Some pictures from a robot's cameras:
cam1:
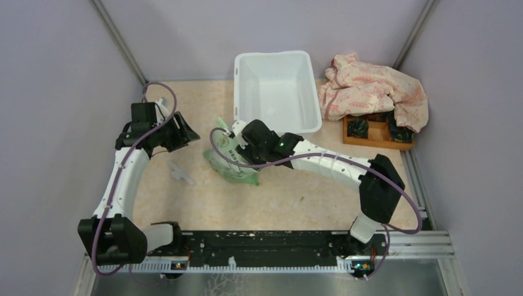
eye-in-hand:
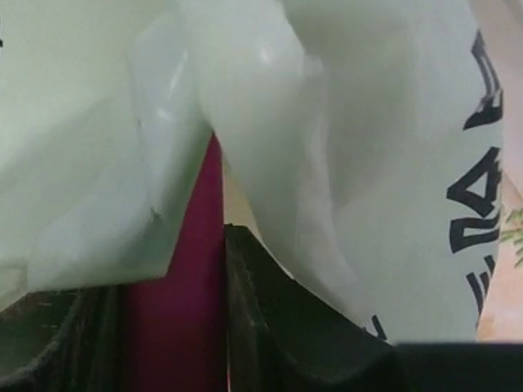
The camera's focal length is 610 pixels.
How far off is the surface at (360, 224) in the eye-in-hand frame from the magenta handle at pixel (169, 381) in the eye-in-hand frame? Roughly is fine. 2 in
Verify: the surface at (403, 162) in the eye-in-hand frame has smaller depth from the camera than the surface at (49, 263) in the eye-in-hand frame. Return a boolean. false
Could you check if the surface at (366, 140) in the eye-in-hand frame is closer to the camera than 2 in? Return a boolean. false
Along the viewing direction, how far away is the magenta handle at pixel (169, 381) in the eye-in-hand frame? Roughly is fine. 4 in
